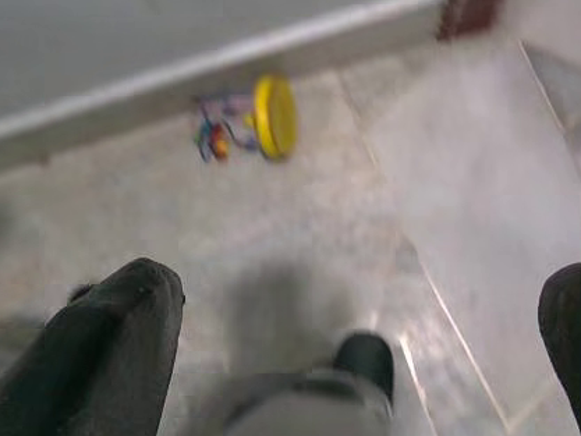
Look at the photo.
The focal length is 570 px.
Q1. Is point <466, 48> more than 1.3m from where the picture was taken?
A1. No.

